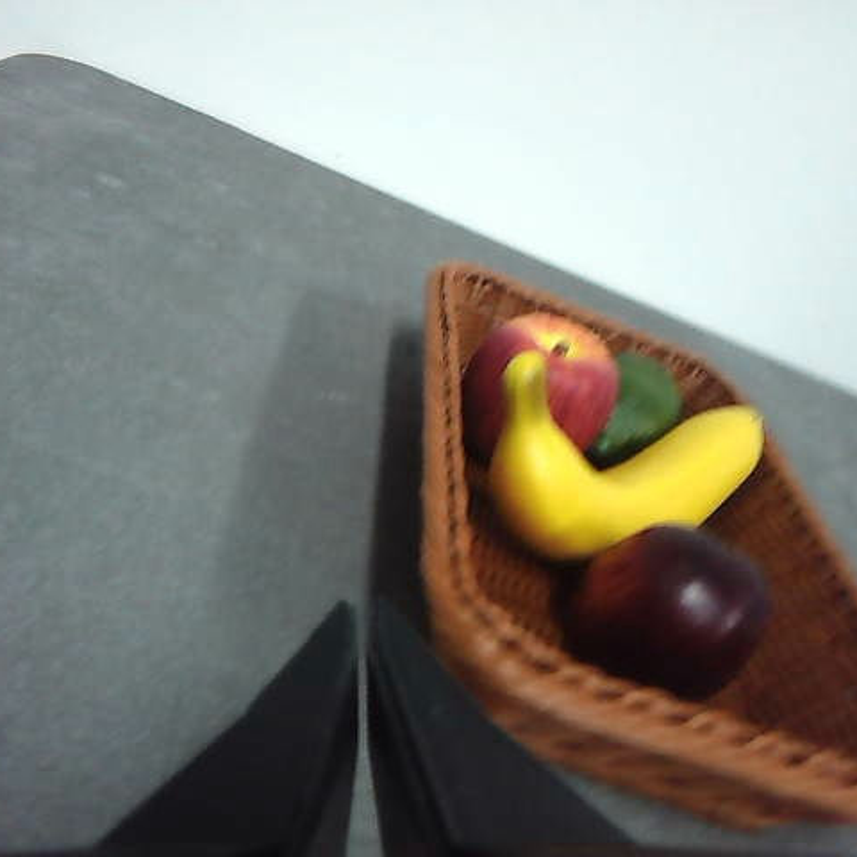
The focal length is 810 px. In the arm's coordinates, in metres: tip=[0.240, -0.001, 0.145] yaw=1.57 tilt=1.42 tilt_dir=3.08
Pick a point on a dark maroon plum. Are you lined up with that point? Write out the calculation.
Dark maroon plum: at (666, 609)
Going straight down, the gripper lands: below the picture
Gap right in the picture ≈ 0.134 m
Gap up in the picture ≈ 0.117 m
Picture right, in the arm's axes = (cos(yaw), sin(yaw)) = (cos(1.57), sin(1.57)) = (0.001, 1.000)
Picture up, in the arm's axes = (-sin(yaw), cos(yaw)) = (-1.000, 0.001)
Move = gap right × picture right + gap up × picture up = 0.134 × (0.001, 1.000) + 0.117 × (-1.000, 0.001) = (-0.117, 0.134) m
Goal = tip + move = (0.240, -0.001) + (-0.117, 0.134) = (0.123, 0.133) m
Distance to move = √((-0.117)² + 0.134²) = 0.178 m
Lined up (within 0.02 m)? 0.178 ≥ 0.02, so no
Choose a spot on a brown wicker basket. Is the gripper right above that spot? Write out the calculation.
Brown wicker basket: at (616, 741)
Going straight down, the gripper lands: below the picture
Gap right in the picture ≈ 0.113 m
Gap up in the picture ≈ 0.073 m
Picture right, in the arm's axes = (cos(yaw), sin(yaw)) = (cos(1.57), sin(1.57)) = (0.001, 1.000)
Picture up, in the arm's axes = (-sin(yaw), cos(yaw)) = (-1.000, 0.001)
Move = gap right × picture right + gap up × picture up = 0.113 × (0.001, 1.000) + 0.073 × (-1.000, 0.001) = (-0.073, 0.113) m
Goal = tip + move = (0.240, -0.001) + (-0.073, 0.113) = (0.167, 0.112) m
Distance to move = √((-0.073)² + 0.113²) = 0.135 m
Lined up (within 0.02 m)? 0.135 ≥ 0.02, so no
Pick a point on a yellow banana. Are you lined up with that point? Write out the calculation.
Yellow banana: at (582, 484)
Going straight down, the gripper lands: below the picture
Gap right in the picture ≈ 0.112 m
Gap up in the picture ≈ 0.171 m
Picture right, in the arm's axes = (cos(yaw), sin(yaw)) = (cos(1.57), sin(1.57)) = (0.001, 1.000)
Picture up, in the arm's axes = (-sin(yaw), cos(yaw)) = (-1.000, 0.001)
Move = gap right × picture right + gap up × picture up = 0.112 × (0.001, 1.000) + 0.171 × (-1.000, 0.001) = (-0.171, 0.112) m
Goal = tip + move = (0.240, -0.001) + (-0.171, 0.112) = (0.069, 0.111) m
Distance to move = √((-0.171)² + 0.112²) = 0.204 m
Lined up (within 0.02 m)? 0.204 ≥ 0.02, so no
